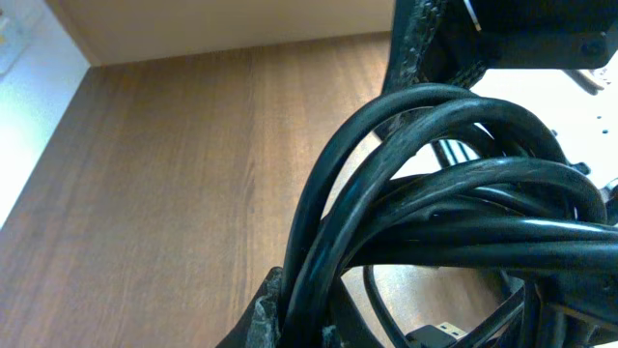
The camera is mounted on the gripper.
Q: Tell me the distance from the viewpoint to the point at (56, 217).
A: about 51.7 cm
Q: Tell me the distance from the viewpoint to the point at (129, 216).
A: about 51.0 cm
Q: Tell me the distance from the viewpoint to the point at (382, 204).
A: about 7.4 cm
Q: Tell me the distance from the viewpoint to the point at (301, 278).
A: about 6.8 cm
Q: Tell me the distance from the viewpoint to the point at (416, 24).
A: about 14.1 cm
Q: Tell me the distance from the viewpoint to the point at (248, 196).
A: about 51.7 cm
